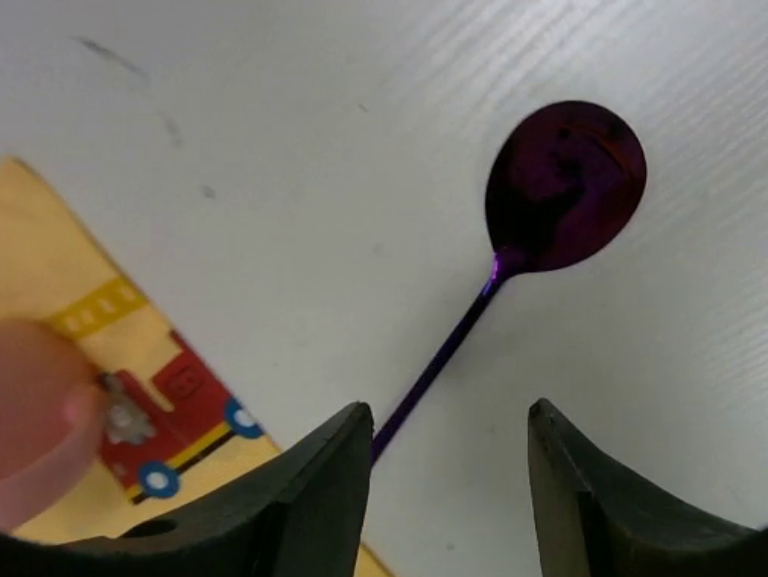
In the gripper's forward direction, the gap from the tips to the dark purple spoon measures 6.3 cm.
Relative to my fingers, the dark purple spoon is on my right.
